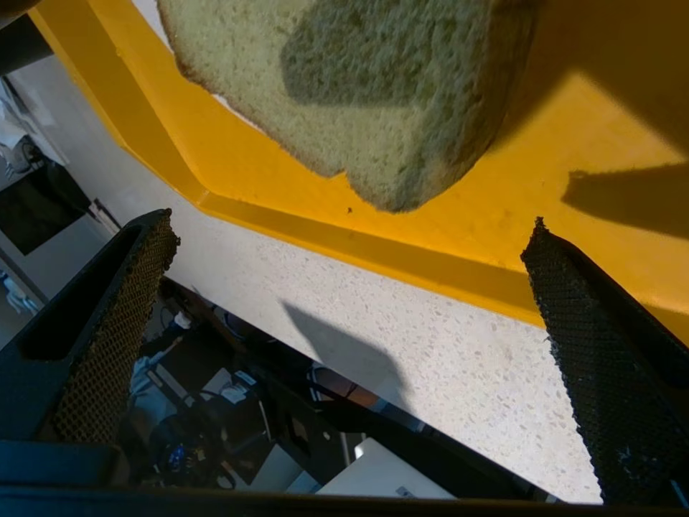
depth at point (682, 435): 7.3 centimeters
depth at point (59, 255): 157.2 centimeters
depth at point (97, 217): 77.0 centimeters
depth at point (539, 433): 22.8 centimeters
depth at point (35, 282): 158.2 centimeters
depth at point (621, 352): 8.8 centimeters
